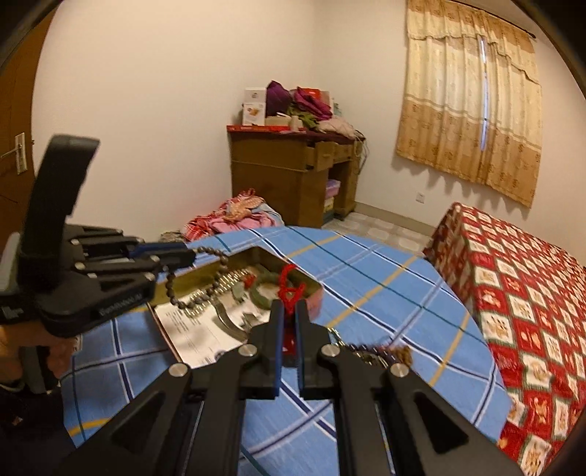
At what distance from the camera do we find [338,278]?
364mm

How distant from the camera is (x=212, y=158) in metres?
1.291

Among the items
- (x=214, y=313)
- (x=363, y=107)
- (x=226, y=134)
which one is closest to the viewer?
(x=214, y=313)

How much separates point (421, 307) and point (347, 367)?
304 mm

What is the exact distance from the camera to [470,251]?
0.526 meters

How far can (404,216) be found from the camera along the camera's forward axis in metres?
2.017

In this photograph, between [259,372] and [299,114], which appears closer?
[259,372]

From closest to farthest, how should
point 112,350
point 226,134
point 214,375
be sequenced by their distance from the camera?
point 214,375
point 112,350
point 226,134

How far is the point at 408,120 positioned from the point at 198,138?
1.727 metres

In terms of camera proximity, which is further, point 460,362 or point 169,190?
point 169,190

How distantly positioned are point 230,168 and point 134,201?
0.708 meters

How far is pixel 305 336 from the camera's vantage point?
0.085 metres

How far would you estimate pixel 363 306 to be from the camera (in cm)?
30.8

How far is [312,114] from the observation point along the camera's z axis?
4.507 ft

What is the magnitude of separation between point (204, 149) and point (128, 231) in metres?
0.657

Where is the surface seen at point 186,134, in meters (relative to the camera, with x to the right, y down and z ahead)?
(-0.563, -0.649, 1.059)

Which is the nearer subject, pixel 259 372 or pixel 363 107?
pixel 259 372

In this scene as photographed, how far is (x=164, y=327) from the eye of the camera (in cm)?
25.0

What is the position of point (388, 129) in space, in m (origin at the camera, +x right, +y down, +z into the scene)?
(0.957, -1.127, 1.725)

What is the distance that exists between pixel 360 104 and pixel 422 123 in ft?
2.069

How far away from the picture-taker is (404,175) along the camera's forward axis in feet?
6.064

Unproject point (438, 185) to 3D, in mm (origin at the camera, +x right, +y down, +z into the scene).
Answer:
(1424, -604, 1677)

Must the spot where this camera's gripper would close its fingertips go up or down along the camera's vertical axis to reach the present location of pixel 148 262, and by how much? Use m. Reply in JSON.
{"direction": "up", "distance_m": 0.027}

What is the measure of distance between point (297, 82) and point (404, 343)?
2142 mm

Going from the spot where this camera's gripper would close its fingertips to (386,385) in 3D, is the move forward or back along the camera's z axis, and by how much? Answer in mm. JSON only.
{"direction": "back", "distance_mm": 71}

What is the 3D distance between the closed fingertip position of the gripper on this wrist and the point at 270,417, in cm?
13.3

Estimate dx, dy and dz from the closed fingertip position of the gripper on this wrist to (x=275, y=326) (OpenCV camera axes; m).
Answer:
(-0.006, -0.004, -0.038)
